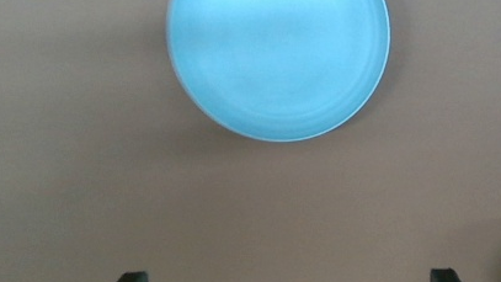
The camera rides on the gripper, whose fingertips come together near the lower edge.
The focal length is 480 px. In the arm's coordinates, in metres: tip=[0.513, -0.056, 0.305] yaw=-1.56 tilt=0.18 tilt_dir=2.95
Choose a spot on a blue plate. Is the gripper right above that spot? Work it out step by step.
Blue plate: pixel (277, 20)
Going straight down, the gripper lands at: (319, 73)
Error right in the picture ≈ -0.038 m
Error up in the picture ≈ 0.050 m
Picture right, in the arm's axes = (cos(yaw), sin(yaw)) = (cos(-1.56), sin(-1.56)) = (0.011, -1.000)
Picture up, in the arm's axes = (-sin(yaw), cos(yaw)) = (1.000, 0.011)
Move = error right * picture right + error up * picture up = -0.038 * (0.011, -1.000) + 0.050 * (1.000, 0.011) = (0.050, 0.039) m
New position = tip + move = (0.513, -0.056) + (0.050, 0.039) = (0.563, -0.017) m
Distance to move = sqrt(0.050^2 + 0.039^2) = 0.063 m
Lined up (within 0.02 m)? 0.063 >= 0.02, so no
